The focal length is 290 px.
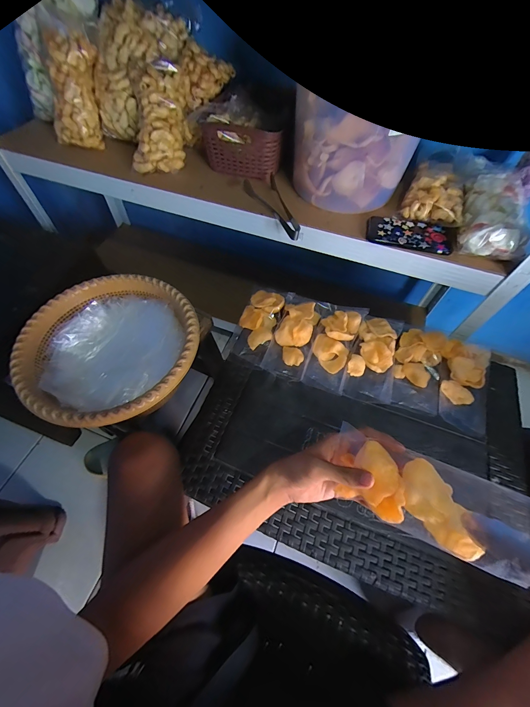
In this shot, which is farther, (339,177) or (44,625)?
(339,177)

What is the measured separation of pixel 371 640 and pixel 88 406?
0.571 metres

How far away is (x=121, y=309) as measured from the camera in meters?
0.517

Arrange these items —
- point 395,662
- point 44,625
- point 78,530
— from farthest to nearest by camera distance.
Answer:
1. point 78,530
2. point 395,662
3. point 44,625

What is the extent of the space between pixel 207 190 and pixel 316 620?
33.33 inches

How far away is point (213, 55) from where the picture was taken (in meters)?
0.590

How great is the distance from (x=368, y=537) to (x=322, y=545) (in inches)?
2.65

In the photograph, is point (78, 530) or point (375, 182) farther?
point (78, 530)

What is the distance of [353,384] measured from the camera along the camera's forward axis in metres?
0.540

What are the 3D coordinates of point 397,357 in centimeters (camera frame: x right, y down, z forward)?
(25.6, 0.8, 55.9)

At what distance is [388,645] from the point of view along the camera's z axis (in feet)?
1.456

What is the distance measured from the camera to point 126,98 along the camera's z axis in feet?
1.929

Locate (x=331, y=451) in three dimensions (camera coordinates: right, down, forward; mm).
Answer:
(84, 125, 368)

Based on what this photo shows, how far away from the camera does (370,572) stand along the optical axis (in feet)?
1.306

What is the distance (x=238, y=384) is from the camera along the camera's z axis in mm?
543

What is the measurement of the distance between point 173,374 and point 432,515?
0.350 metres

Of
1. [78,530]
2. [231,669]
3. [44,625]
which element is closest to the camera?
[44,625]

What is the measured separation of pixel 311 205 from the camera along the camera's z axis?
0.569 m

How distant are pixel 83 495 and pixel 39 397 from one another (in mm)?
592

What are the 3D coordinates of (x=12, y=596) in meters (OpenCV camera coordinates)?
(-0.212, 0.203, 0.242)

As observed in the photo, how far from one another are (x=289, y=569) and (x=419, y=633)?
344 millimetres

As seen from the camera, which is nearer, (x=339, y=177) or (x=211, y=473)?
(x=211, y=473)

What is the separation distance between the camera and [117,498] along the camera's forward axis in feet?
1.286
